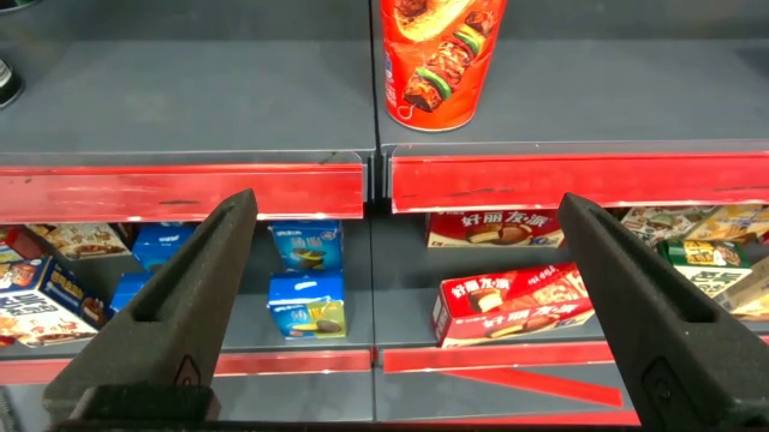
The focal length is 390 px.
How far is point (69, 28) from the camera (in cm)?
35.2
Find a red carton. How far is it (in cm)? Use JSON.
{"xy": [495, 306], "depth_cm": 51.1}
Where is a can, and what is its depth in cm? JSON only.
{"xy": [439, 37], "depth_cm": 21.9}
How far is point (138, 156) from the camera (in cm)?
25.9
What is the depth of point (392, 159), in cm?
25.8
